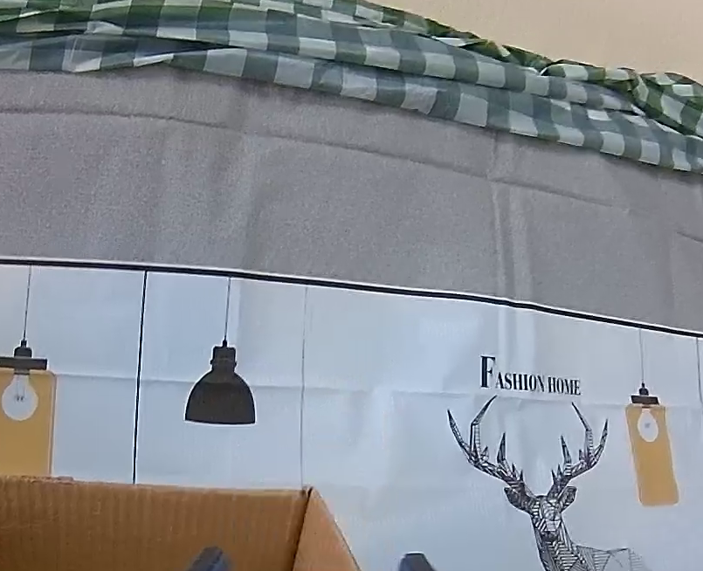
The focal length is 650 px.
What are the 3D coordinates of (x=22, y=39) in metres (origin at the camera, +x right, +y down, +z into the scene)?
(-0.267, -0.219, 0.474)

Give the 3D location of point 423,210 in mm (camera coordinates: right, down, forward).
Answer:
(66, -71, 608)

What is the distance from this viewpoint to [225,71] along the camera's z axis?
0.541 metres

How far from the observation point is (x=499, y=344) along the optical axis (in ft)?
2.002

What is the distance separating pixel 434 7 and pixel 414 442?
524 millimetres

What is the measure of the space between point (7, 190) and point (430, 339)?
390mm

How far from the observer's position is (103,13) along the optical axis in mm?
497

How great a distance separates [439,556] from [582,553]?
0.475ft

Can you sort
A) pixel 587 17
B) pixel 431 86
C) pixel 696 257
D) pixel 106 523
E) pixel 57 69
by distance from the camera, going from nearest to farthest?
pixel 106 523, pixel 57 69, pixel 431 86, pixel 696 257, pixel 587 17

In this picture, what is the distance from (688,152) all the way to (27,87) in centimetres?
73.8

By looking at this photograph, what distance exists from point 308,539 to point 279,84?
15.54 inches

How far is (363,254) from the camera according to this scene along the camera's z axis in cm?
58.1

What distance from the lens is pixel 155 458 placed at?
0.496m

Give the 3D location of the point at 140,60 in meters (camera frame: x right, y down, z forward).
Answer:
(-0.173, -0.197, 0.513)

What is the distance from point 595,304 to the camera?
663mm

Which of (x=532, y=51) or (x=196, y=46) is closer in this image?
(x=196, y=46)

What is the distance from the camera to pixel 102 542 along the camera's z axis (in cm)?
31.3

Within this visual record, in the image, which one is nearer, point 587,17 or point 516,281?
point 516,281

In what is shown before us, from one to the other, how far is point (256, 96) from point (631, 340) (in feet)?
1.509

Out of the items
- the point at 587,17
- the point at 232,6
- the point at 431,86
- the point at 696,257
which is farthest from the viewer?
the point at 587,17

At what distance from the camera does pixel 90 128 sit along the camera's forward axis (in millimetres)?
506

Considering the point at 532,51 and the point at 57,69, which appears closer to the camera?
the point at 57,69

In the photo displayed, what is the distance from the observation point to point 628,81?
744 millimetres
